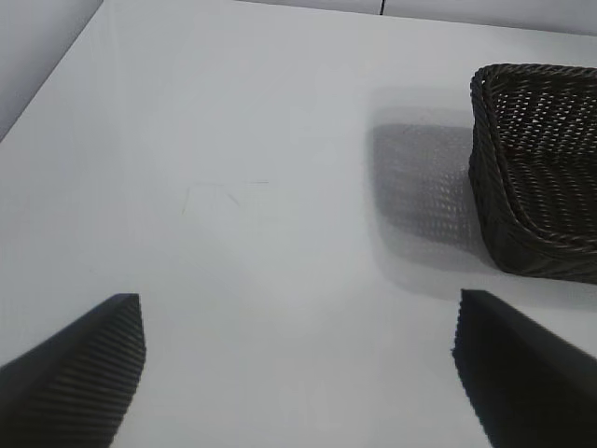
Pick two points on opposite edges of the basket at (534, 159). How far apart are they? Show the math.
True size ≈ 18.8 cm
Edges: (533, 64), (533, 275)
Size in pixels = 275 - 64 = 211 px
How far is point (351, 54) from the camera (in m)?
0.607
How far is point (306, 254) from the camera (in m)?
0.415
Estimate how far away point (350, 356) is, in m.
0.361
